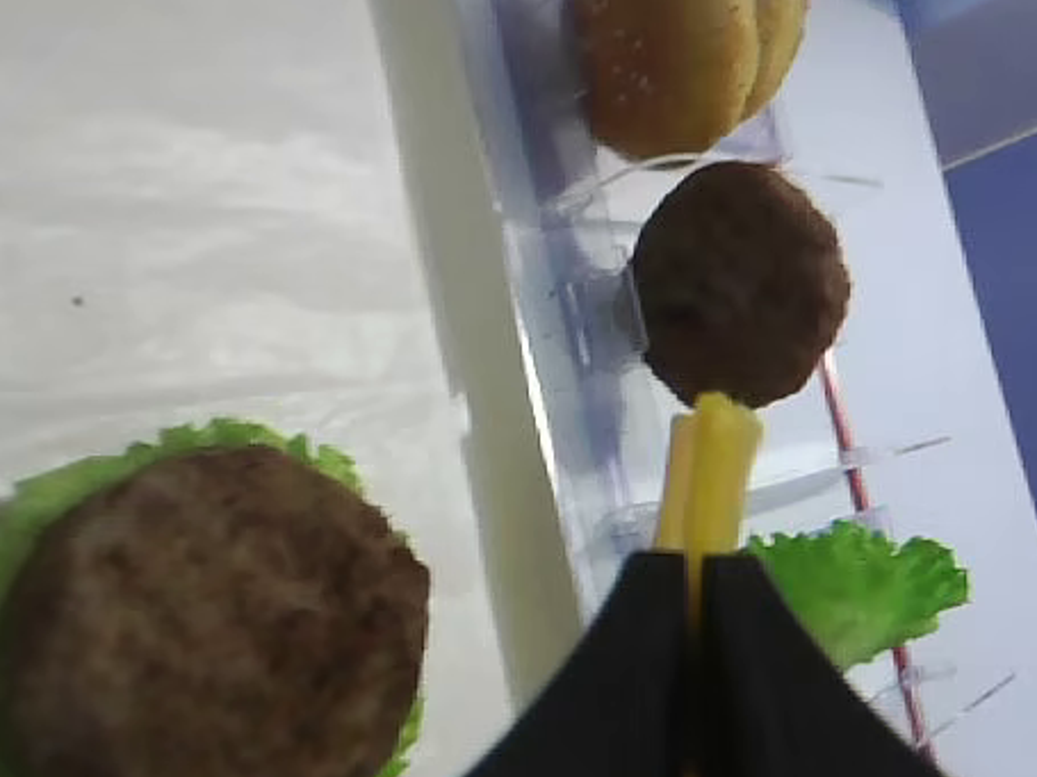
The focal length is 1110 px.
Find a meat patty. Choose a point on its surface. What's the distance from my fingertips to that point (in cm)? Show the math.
Where the fingertips would meet: pixel (696, 634), depth ≈ 12.1 cm
Meat patty: pixel (215, 623), depth ≈ 24.1 cm
Ahead = object depth - fingertip depth = 24.1 - 12.1 = 12.0 cm
Right of the fingertips ≈ -10.2 cm
Down from the fingertips ≈ 2.5 cm
Straight-line distance = sqrt(ahead^2 + right^2 + down^2) = sqrt(12.0^2 + (-10.2)^2 + 2.5^2) = 15.9 cm
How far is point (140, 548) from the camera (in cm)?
23.3
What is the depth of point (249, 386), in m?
0.307
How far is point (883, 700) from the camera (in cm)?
50.0
